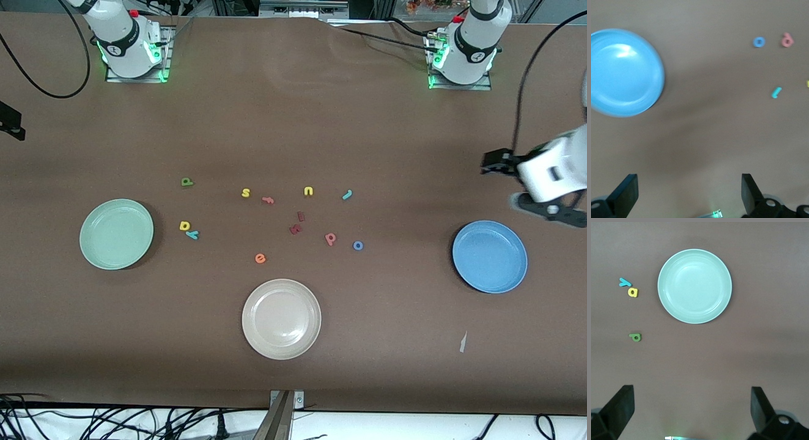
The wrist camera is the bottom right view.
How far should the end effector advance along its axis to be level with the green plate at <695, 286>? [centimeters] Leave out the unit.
40.4
